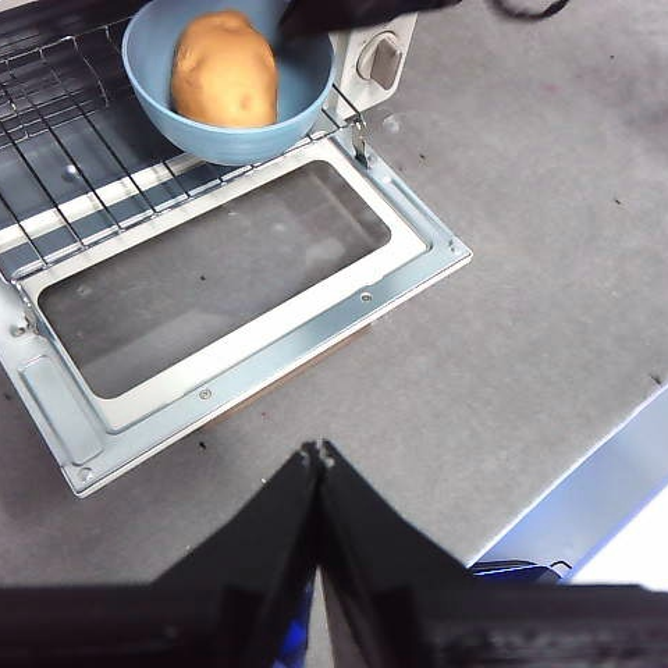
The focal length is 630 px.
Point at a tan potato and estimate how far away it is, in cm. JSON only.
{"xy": [224, 84], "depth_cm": 36.0}
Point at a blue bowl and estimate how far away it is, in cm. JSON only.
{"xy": [304, 61], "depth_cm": 40.9}
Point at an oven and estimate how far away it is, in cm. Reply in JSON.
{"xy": [146, 284], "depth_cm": 44.3}
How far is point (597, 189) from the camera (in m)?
0.532
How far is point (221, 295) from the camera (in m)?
0.446
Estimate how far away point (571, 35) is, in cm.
62.3
